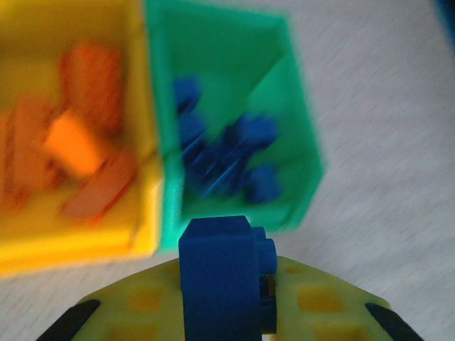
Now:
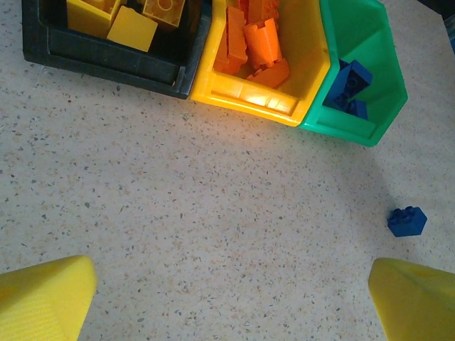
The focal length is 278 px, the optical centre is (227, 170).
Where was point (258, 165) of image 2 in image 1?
hidden
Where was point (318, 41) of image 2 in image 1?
[140, 138]
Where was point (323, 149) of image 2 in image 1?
hidden
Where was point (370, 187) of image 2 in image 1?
hidden
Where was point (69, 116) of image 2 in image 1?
out of view
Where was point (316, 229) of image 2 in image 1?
out of view
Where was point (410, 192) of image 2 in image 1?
[371, 255]
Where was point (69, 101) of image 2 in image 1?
out of view
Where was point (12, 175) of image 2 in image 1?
out of view
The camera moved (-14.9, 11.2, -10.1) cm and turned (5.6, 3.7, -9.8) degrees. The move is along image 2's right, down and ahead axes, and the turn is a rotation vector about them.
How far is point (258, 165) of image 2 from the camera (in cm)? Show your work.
Same point in image 1: hidden, so can't triangulate
Depth ≈ 28.7 cm
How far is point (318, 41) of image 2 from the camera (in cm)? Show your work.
Same point in image 1: (140, 138)
Lens distortion: small
With the camera's turn undone = (140, 138) rotated by (-5.6, -3.7, 9.8) degrees = (125, 149)
Disparity in x = 125 - 318 = -193 px
Pixels from centre = 125 - 227 = -102 px
Depth = (focal length × move right - pixels from centre × move ahead) / disparity = (278 × (-14.9) - (-102) × (-10.1)) / (-193) = (-4142.2 - 1030.2) / (-193) = -5172.4 / (-193) = 26.8 cm
